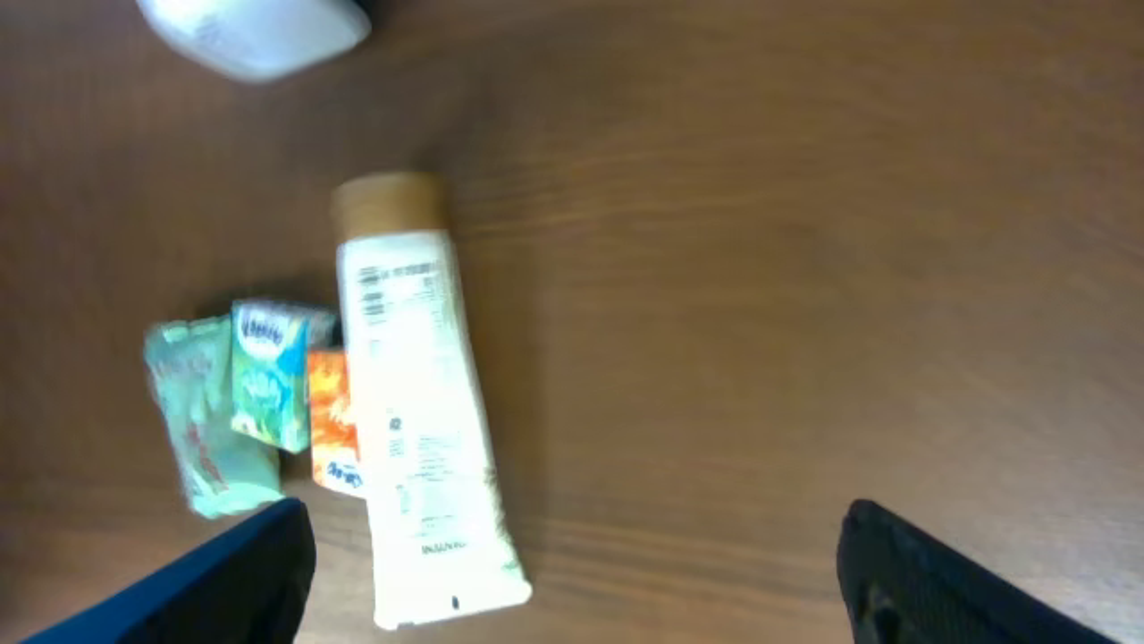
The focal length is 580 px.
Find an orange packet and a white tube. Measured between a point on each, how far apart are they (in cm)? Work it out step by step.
Orange packet: at (335, 449), depth ≈ 30.1 cm
White tube: at (447, 566), depth ≈ 27.2 cm
Offset across the image ≈ 8.1 cm
Depth offset = 30.1 - 27.2 = 2.9 cm
Distance = sqrt(offset across the image^2 + depth offset^2) = sqrt(8.1^2 + 2.9^2) = 8.6 cm
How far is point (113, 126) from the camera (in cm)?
38.7
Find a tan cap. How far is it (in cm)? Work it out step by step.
Position in the image: (390, 203)
Opposite edges: (331, 211), (442, 197)
Apparent span = sqrt((442 - 331)^2 + (211 - 197)^2) = 112 px
Actual span ≈ 5.1 cm
Distance from the camera = focal length * actual span / apparent span = 580 * 5.1 / 112 = 26.4 cm
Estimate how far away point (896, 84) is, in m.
0.215
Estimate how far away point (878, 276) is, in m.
0.222
